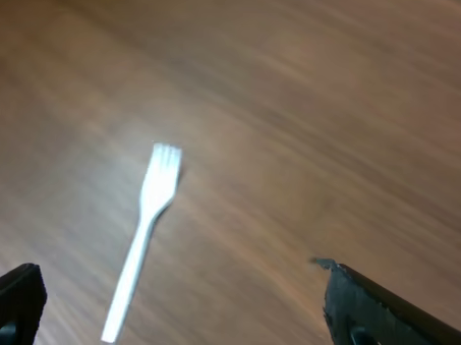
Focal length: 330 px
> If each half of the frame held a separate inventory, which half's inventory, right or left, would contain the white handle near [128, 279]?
left
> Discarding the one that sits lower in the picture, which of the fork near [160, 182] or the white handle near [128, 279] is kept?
the fork
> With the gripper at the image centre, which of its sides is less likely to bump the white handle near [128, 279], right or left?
right
